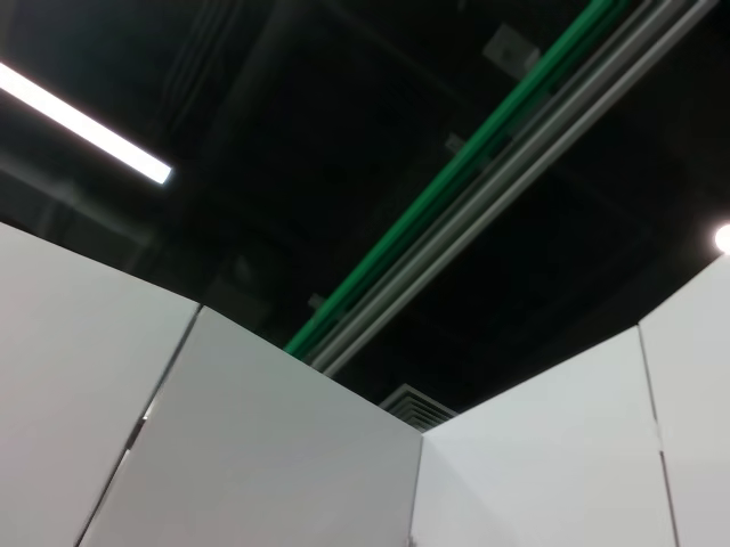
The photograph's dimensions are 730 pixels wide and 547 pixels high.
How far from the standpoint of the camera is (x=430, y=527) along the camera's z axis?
3.072 ft

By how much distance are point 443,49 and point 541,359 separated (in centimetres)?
140.6

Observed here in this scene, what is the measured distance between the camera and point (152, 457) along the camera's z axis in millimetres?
798

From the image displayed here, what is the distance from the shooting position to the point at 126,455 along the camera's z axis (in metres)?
0.78

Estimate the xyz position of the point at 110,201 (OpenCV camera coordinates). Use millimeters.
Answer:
(-1047, -301, 2773)

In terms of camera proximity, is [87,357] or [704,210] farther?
[704,210]

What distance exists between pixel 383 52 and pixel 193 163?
2.889 ft

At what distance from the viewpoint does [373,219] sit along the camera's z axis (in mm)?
2660

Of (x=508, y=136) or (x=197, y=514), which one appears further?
(x=508, y=136)

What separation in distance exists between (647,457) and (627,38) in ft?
4.31

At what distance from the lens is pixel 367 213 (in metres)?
2.65

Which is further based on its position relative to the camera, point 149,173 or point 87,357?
point 149,173

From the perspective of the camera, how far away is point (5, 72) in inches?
93.47

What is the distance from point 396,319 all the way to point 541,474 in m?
2.10

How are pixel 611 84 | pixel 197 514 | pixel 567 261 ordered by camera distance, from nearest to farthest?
pixel 197 514
pixel 611 84
pixel 567 261

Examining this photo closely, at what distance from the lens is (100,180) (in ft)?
8.94

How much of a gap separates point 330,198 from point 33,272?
6.062 ft

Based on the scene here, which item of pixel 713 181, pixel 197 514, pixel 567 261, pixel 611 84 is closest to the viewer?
pixel 197 514

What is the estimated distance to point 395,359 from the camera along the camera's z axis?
3078 millimetres

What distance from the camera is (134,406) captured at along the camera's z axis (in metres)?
0.82

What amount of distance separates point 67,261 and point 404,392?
236.5cm

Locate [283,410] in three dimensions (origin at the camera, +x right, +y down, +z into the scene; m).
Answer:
(-0.121, 0.183, 0.938)

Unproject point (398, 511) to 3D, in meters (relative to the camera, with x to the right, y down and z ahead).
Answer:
(0.036, 0.326, 0.964)
